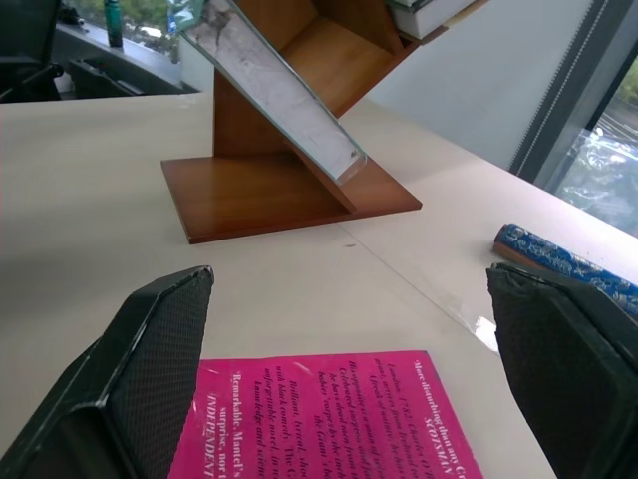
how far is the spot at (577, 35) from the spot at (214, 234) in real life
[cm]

77.5 cm

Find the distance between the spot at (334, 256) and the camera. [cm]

40.0 cm

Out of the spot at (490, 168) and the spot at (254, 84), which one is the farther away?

the spot at (490, 168)

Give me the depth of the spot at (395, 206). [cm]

48.8 cm

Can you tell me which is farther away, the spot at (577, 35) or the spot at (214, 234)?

the spot at (577, 35)

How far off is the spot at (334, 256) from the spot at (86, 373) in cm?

34.5 cm

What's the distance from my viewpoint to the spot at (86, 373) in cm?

6.1 cm

